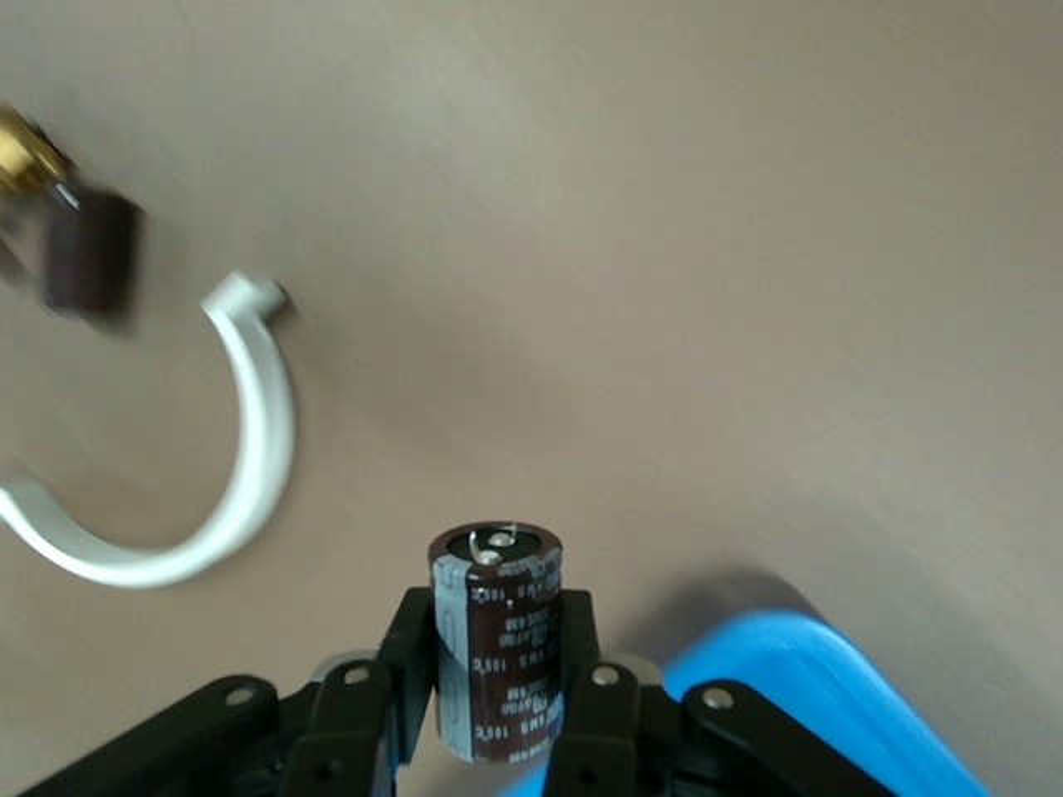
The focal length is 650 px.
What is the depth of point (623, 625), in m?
0.294
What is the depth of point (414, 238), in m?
0.294
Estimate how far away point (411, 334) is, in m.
0.298
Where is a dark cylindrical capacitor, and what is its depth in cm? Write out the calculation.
Pixel: (495, 572)
Endpoints: (494, 522), (494, 761)
Apparent size = 761 - 522 = 239 px
Physical size ≈ 5.4 cm
Depth = focal length × physical size / apparent size = 650 × 5.4 / 239 = 14.7 cm
